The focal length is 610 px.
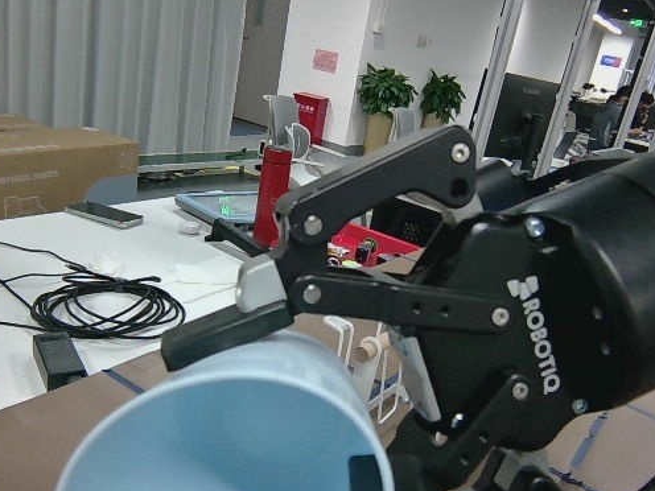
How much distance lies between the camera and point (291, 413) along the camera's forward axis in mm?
207

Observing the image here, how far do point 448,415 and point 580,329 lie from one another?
49 millimetres

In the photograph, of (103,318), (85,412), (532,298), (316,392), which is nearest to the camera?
(316,392)

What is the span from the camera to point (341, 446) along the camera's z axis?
8.12 inches

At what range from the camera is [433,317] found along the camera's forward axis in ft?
0.581

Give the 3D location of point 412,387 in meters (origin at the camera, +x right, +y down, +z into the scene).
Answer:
(0.027, 0.045, 0.192)

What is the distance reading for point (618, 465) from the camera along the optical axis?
700 mm

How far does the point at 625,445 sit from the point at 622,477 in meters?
0.073

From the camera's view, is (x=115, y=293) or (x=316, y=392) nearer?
(x=316, y=392)

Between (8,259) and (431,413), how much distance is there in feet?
3.643

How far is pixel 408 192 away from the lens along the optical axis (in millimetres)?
178

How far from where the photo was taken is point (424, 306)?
0.176 metres

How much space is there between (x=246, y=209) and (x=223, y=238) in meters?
0.173

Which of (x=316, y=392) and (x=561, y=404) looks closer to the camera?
(x=316, y=392)

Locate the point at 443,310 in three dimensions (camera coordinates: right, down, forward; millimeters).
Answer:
(34, 19, 181)

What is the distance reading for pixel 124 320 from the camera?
98.3cm

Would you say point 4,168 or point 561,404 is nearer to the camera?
point 561,404

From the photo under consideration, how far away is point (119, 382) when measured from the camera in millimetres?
690

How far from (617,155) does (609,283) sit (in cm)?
7.0

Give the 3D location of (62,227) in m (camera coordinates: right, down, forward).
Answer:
(-0.555, -0.037, 1.305)

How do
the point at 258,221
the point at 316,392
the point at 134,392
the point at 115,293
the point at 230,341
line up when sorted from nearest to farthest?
the point at 316,392
the point at 230,341
the point at 134,392
the point at 115,293
the point at 258,221

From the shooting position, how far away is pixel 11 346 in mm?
857

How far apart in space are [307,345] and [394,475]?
0.184 feet
